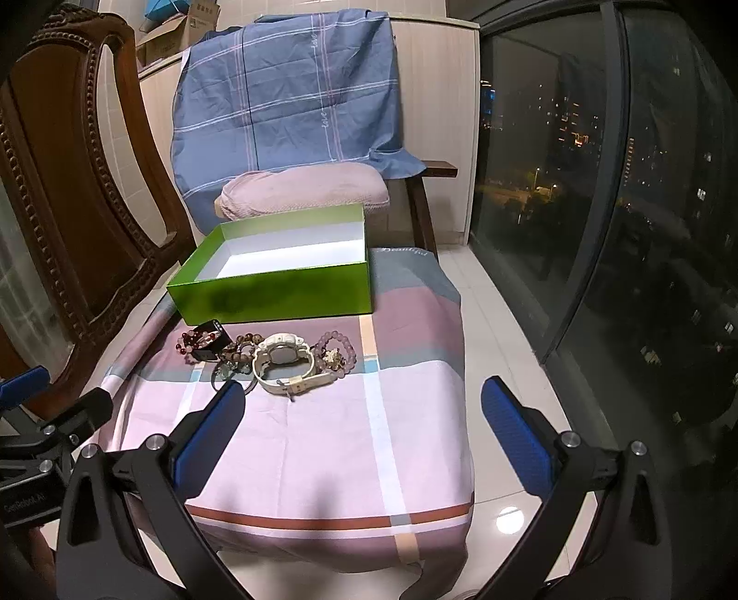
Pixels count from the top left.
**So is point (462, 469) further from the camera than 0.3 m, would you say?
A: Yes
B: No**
B

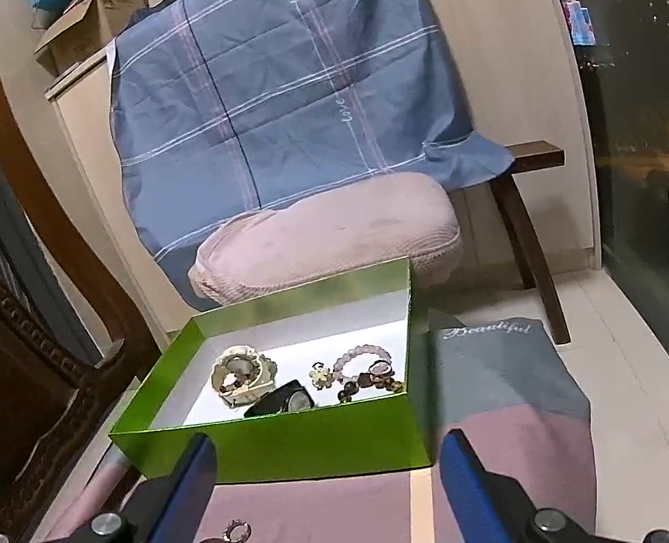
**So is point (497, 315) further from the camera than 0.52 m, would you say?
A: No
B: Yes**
B

